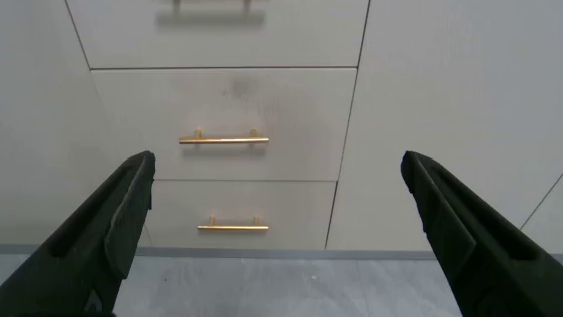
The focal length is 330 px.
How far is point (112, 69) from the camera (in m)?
0.51
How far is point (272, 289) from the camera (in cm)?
79.1
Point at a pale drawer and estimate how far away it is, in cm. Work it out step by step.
Location: (292, 28)
Edge pixels: (77, 28), (363, 28)
Apparent size = 363 − 77 = 286 px
Real size ≈ 41.0 cm
Depth = focal length × real size ÷ apparent size = 330 × 41.0 ÷ 286 = 47.3 cm
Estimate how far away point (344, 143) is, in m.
0.60
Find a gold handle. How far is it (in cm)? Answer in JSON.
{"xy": [253, 138], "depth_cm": 57.8}
